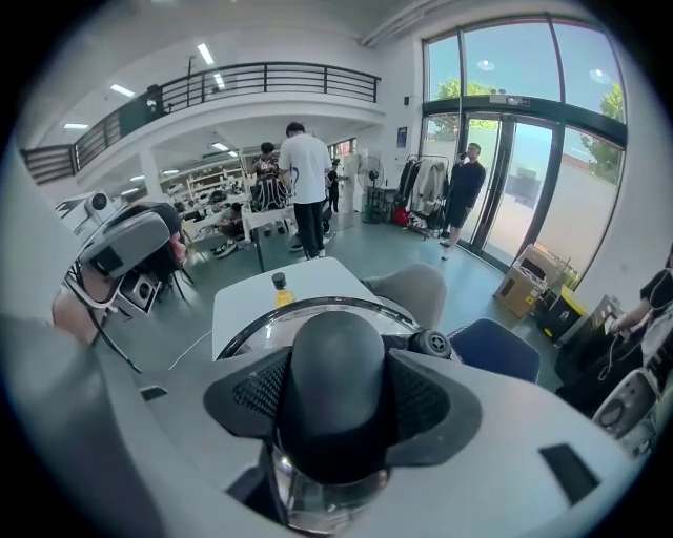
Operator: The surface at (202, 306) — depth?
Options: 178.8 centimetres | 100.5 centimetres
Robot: 178.8 centimetres
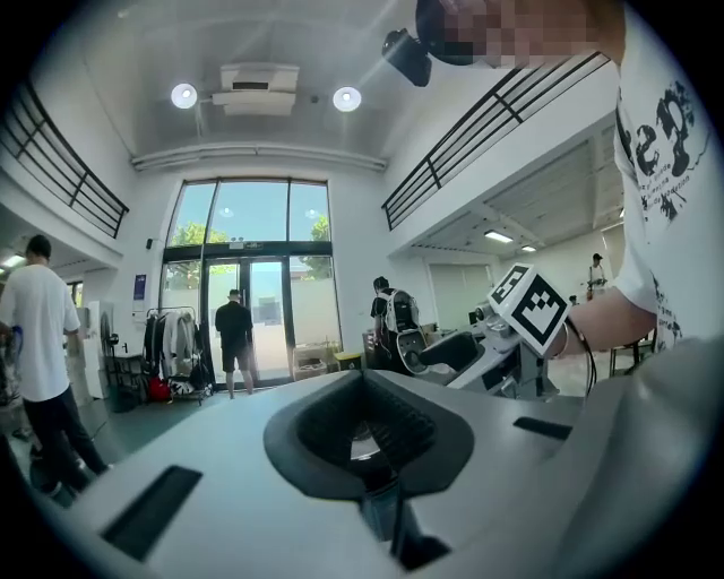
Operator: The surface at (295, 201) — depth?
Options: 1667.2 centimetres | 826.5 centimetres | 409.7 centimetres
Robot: 409.7 centimetres
